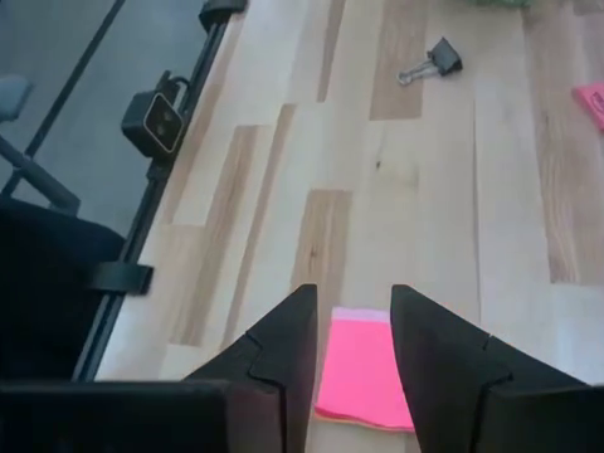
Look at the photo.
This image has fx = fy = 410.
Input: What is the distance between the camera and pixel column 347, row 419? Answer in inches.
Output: 9.6 inches
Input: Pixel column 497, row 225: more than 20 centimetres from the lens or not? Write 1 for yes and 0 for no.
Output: 1
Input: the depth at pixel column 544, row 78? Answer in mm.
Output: 339 millimetres
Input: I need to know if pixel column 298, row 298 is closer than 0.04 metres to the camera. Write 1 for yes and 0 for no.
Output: 0
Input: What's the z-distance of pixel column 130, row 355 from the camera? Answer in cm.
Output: 31.7 centimetres
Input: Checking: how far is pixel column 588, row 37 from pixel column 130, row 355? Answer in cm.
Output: 46.7 centimetres
